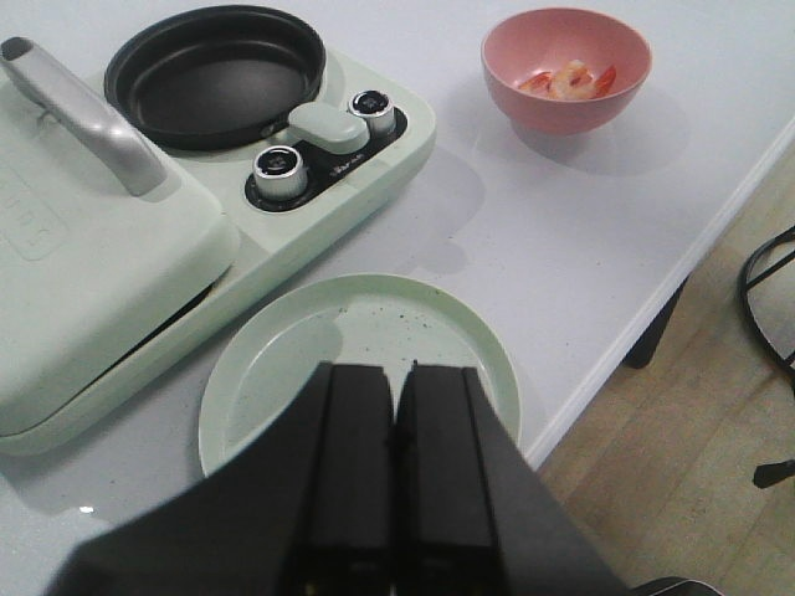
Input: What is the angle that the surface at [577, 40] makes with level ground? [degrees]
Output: ~62°.
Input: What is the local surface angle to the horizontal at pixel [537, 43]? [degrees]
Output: ~67°.
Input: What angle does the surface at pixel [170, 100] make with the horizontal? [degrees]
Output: ~1°.
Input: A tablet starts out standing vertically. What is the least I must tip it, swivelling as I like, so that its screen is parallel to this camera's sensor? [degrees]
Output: ~55°.
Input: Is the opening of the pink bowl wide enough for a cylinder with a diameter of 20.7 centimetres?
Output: Nope.
